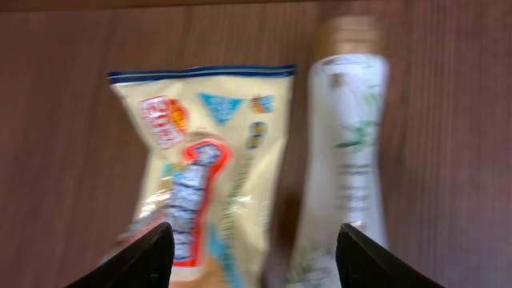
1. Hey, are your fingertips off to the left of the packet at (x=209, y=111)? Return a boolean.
false
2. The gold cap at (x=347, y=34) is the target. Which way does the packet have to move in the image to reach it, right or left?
right
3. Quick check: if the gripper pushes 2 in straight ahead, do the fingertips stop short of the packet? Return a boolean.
true
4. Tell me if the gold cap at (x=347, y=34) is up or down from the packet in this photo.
up
